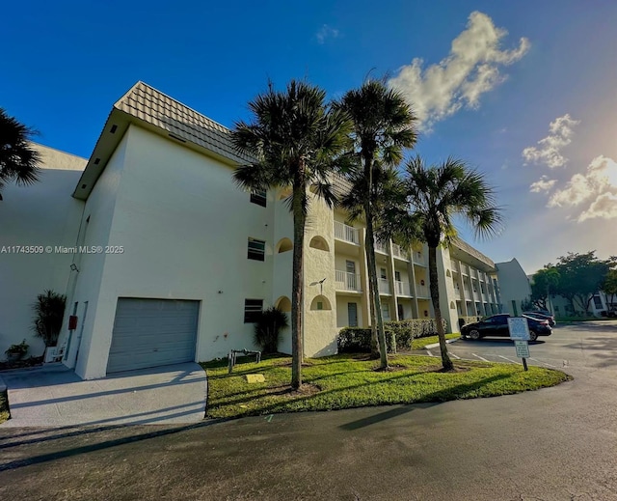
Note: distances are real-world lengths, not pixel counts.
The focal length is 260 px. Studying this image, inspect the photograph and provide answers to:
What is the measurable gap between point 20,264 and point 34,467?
1408 centimetres

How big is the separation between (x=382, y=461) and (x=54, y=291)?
17236 mm

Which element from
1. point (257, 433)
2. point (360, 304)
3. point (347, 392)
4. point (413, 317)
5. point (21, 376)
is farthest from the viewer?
point (413, 317)

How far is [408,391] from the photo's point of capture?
6906mm

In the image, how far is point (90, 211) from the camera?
46.9ft

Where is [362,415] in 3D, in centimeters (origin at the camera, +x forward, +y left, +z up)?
(543, -112, -340)

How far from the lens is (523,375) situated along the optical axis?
8.21 metres

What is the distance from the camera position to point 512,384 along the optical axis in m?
7.27

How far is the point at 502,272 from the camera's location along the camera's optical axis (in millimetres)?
45781

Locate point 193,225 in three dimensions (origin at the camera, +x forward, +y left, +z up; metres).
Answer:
(11.96, 5.24, 1.14)

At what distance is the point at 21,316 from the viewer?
41.0ft

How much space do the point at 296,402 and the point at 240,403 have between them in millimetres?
1313

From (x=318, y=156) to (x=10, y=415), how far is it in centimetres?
992

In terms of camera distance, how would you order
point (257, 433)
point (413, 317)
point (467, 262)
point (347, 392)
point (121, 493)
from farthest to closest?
1. point (467, 262)
2. point (413, 317)
3. point (347, 392)
4. point (257, 433)
5. point (121, 493)

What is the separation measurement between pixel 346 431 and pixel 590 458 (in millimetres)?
3421

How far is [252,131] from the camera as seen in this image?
867 cm

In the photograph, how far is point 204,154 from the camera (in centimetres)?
1312

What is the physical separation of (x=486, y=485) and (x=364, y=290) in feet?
45.9

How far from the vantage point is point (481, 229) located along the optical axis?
10586mm

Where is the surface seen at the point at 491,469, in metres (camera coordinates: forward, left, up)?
(3.44, -2.39, -2.86)

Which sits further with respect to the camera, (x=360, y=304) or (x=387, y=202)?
(x=360, y=304)

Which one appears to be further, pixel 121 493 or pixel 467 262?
pixel 467 262

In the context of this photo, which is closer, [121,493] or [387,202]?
[121,493]
